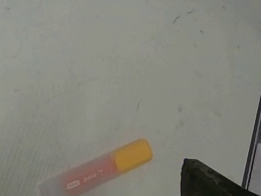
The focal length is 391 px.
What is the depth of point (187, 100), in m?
0.430
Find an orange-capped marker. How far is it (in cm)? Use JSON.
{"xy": [95, 172], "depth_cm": 36.1}
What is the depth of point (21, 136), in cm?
34.8
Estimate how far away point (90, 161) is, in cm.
37.0
